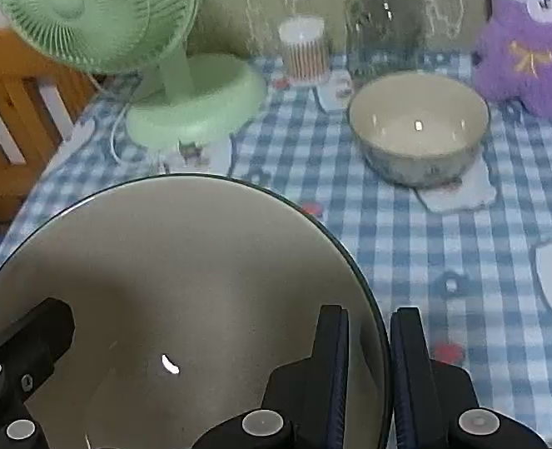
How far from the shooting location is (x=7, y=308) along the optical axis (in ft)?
0.477

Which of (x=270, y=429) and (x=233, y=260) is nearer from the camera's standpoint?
(x=270, y=429)

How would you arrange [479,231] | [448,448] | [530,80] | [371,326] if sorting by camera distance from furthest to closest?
1. [530,80]
2. [479,231]
3. [371,326]
4. [448,448]

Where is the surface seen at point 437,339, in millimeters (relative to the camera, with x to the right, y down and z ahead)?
(117, 86, 359)

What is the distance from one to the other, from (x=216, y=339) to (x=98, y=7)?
330mm

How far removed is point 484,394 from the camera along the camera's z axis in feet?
1.052

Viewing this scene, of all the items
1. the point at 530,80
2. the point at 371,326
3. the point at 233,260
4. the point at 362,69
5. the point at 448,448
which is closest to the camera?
the point at 448,448

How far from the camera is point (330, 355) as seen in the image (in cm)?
9.7

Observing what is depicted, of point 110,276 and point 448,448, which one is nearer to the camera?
point 448,448

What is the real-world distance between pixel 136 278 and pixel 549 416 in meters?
0.289

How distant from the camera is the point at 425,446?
2.84 inches

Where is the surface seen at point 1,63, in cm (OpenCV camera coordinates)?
(-43.9, -23.7, 69.2)

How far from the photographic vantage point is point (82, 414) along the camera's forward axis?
0.516 feet

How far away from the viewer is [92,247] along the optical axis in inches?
6.23

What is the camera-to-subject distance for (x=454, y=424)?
7.5 cm

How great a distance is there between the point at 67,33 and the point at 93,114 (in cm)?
22.8

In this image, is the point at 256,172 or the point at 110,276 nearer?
the point at 110,276

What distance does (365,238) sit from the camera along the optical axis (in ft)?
1.421

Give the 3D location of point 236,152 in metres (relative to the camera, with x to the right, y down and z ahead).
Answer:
(-0.043, -0.075, 0.533)

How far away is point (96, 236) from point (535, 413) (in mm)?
299

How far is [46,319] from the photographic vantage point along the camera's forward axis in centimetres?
14.9

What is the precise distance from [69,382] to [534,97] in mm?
501

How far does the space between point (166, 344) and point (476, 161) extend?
38.9cm
